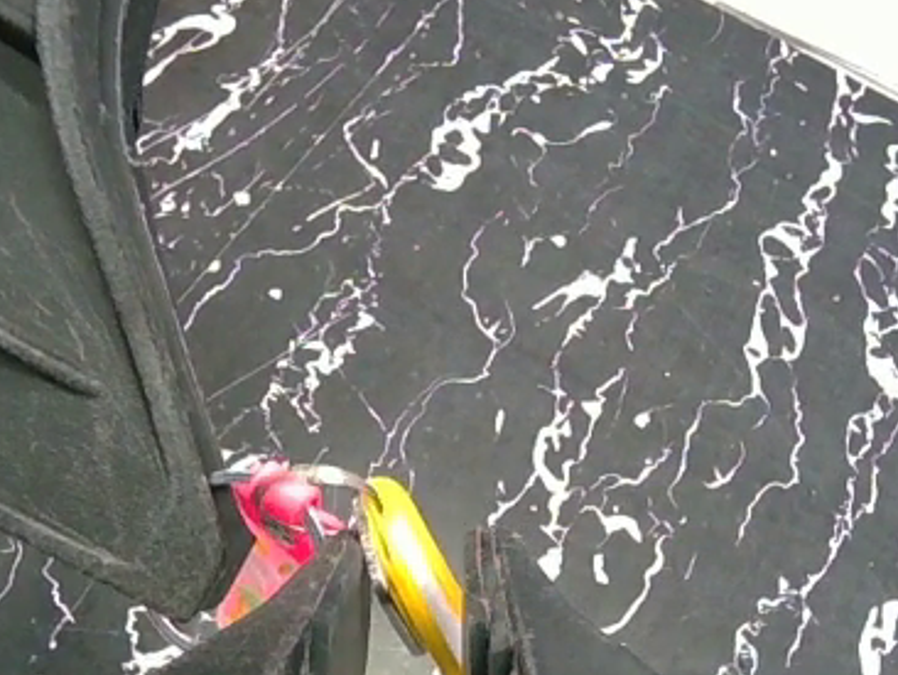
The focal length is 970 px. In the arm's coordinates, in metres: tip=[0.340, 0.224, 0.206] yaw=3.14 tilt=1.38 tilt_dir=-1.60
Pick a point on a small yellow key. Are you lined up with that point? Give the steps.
Small yellow key: pixel (420, 597)
Where the gripper would land if lowered vertically: (415, 544)
Offset right in the image ≈ 0.001 m
Offset up in the image ≈ -0.009 m
Image right, in the arm's axes = (cos(yaw), sin(yaw)) = (cos(3.14), sin(3.14)) = (-1.000, 0.002)
Image up, in the arm's axes = (-sin(yaw), cos(yaw)) = (-0.002, -1.000)
Move = offset right × image right + offset up × image up = 0.001 × (-1.000, 0.002) + (-0.009) × (-0.002, -1.000) = (-0.001, 0.009) m
Goal = tip + move = (0.340, 0.224) + (-0.001, 0.009) = (0.339, 0.233) m
Distance to move = √((-0.001)² + 0.009²) = 0.009 m
Lined up (within 0.02 m)? 0.009 < 0.02, so yes
